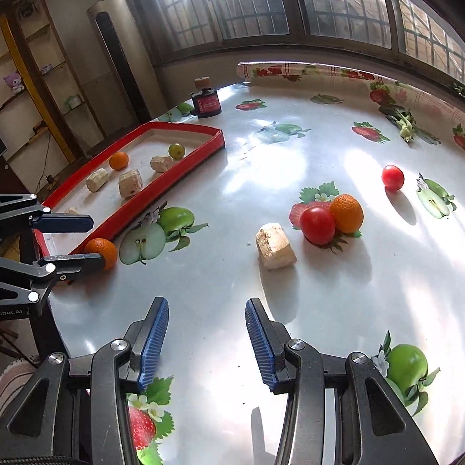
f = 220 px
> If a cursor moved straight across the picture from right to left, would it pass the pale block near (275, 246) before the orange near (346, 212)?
no
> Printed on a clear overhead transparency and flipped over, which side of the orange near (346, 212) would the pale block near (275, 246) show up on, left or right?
right
